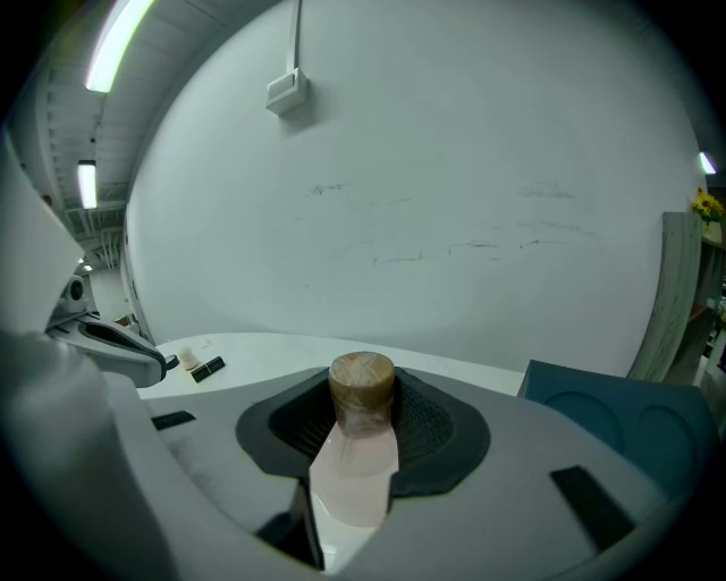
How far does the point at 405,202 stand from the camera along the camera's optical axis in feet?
0.861

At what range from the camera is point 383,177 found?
0.856ft

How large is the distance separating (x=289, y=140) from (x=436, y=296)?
17.30 inches

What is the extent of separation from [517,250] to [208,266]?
2.689 ft

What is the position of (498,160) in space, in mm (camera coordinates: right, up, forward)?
(221, 211, 199)

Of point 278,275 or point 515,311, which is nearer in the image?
point 515,311

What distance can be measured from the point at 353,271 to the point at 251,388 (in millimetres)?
264

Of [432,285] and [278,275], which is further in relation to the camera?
[278,275]

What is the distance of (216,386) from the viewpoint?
0.234m

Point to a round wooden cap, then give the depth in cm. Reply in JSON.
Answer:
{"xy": [362, 390], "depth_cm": 7.8}

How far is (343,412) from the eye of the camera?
0.280 ft

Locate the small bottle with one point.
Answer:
[359,460]

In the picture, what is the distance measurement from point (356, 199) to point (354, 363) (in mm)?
277

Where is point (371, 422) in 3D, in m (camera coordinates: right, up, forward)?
(0.004, -0.079, 0.086)

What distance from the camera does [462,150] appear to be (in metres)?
0.213

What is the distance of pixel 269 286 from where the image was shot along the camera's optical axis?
388 millimetres

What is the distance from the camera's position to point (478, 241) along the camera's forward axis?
0.804ft

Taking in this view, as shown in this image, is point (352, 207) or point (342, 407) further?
point (352, 207)

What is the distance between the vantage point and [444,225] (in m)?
0.255
